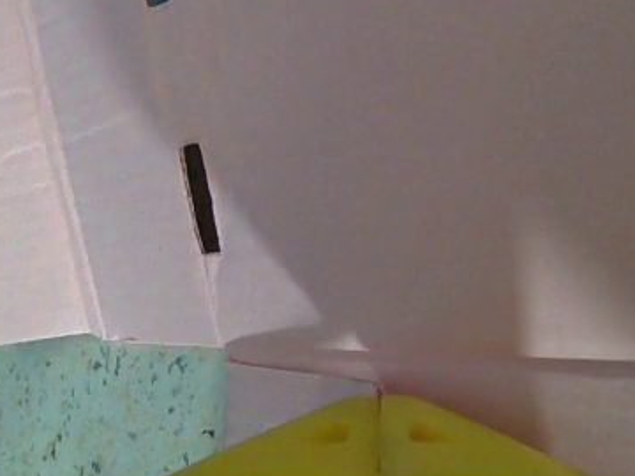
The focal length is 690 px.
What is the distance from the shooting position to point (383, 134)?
9.8 centimetres

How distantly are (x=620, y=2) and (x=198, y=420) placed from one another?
103 mm

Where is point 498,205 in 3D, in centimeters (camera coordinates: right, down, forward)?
(2.4, -0.4, 8.9)

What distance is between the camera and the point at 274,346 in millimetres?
119

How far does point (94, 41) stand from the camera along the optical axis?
0.134 meters

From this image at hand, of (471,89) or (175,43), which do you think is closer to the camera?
(471,89)

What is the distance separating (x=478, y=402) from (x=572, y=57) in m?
0.047

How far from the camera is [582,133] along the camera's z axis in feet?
0.263

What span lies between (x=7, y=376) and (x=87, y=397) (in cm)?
4.0

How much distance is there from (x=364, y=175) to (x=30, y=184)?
8.6 centimetres

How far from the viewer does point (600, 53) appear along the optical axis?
0.077m

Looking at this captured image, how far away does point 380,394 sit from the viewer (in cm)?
10.5

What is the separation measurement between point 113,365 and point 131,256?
0.030 metres

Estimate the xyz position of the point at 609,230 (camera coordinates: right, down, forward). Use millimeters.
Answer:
(35, -1, 80)

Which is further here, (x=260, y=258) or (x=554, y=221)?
(x=260, y=258)

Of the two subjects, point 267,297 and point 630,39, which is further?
point 267,297

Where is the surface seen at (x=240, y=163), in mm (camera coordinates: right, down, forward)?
(-13, -13, 116)

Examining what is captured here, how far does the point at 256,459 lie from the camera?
0.245ft

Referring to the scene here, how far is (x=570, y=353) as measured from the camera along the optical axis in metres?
0.085

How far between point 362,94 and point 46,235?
8.8 cm

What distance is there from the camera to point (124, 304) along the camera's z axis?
0.147 metres
